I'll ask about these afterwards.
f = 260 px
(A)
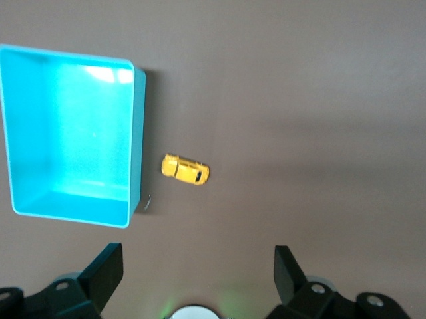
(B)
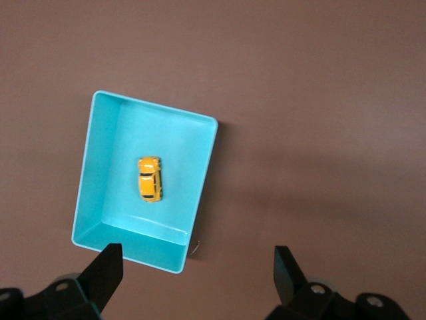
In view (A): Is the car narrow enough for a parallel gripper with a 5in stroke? yes
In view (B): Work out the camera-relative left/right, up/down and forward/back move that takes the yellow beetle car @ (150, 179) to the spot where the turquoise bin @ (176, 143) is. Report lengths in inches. right: 2, then up: 3, then forward: 1
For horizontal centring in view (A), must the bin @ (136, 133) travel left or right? right
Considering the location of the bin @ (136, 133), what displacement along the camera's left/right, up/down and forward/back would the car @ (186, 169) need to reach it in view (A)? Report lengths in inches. left: 4, then up: 3, then back: 2
